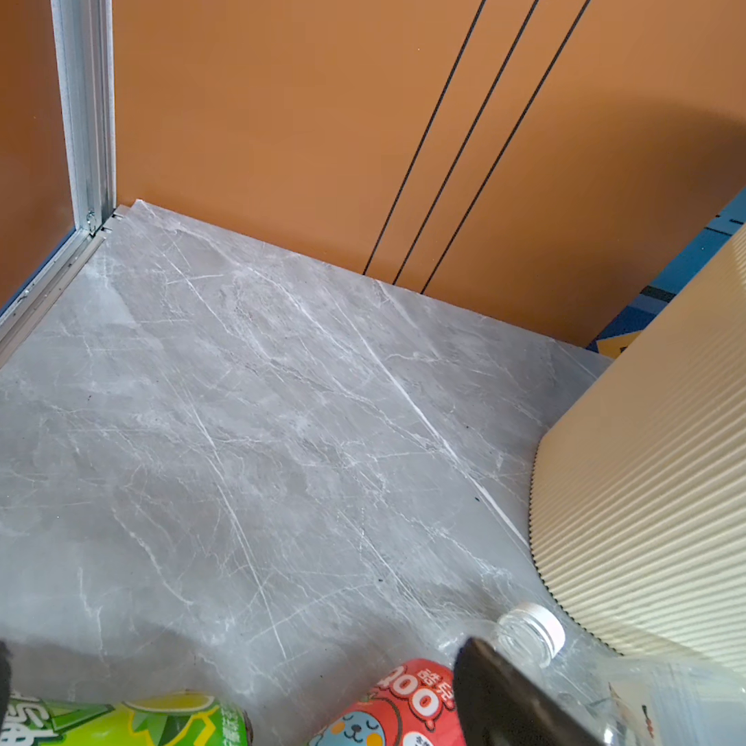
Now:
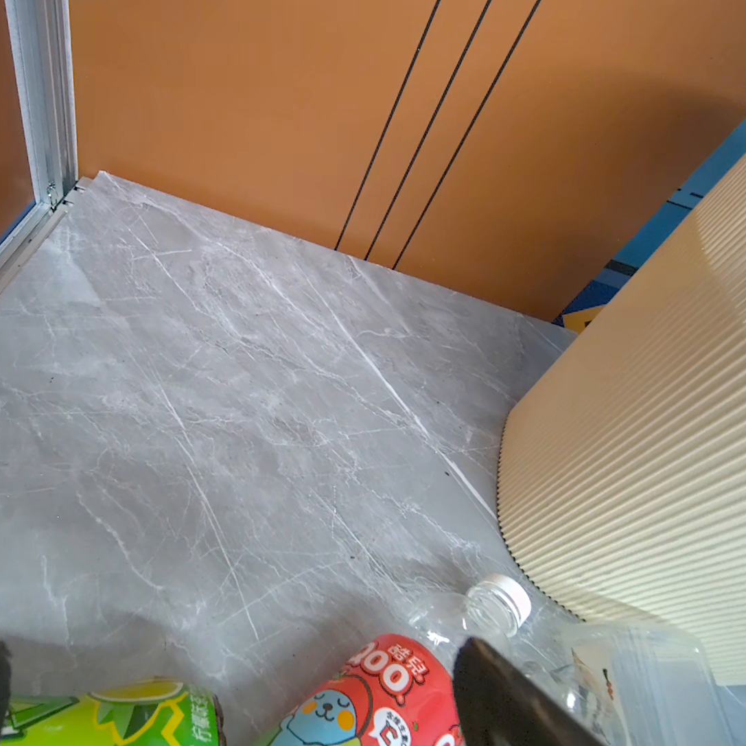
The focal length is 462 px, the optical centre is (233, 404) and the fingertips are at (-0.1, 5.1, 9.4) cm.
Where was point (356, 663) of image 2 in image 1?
[385, 686]
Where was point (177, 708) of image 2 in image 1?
[209, 721]
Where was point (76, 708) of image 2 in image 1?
[112, 715]
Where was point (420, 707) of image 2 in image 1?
[450, 734]
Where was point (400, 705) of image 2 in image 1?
[430, 730]
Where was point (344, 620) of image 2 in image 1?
[372, 643]
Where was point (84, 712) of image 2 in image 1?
[119, 720]
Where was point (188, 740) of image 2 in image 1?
out of view
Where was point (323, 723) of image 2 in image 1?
[352, 744]
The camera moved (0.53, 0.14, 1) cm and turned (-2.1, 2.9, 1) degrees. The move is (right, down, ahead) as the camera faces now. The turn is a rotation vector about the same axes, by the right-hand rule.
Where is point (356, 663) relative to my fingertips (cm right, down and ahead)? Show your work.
Same point in image 1: (385, 686)
Lens distortion: small
Corrected for the turn = (385, 686) rotated by (2.1, -2.9, -1) degrees = (361, 657)
Disparity in y = 657 - 663 = -6 px, too small to triangulate
Depth by eye ≈ 24.9 cm
Right of the camera ≈ 6.7 cm
Down from the camera ≈ 13.1 cm
From the fingertips = (right, down, depth) - fingertips = (6.7, 13.1, 24.9) - (-0.1, 5.1, 9.4) = (6.8, 8.0, 15.5) cm
Would closing now pinch that exact spot? no
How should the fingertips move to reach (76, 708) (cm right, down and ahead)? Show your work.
Same point in image 1: (112, 715)
Lens distortion: small
Corrected for the turn = (112, 715) rotated by (2.1, -2.9, -1) degrees = (95, 697)
Disparity in x = 95 - 76 = 19 px
Pixels from centre = 95 - 233 = -138 px
Depth = (focal length * move right - pixels from centre * move ahead) / disparity = (462 * 0.53 - (-138) * 1) / 19 = (244.86 - (-138)) / 19 = 382.86 / 19 = 20.2 cm
Right of the camera ≈ -6.8 cm
Down from the camera ≈ 12.5 cm
From the fingertips = (right, down, depth) - fingertips = (-6.8, 12.5, 20.2) - (-0.1, 5.1, 9.4) = (-6.7, 7.4, 10.8) cm
Would closing now pinch that exact spot? no
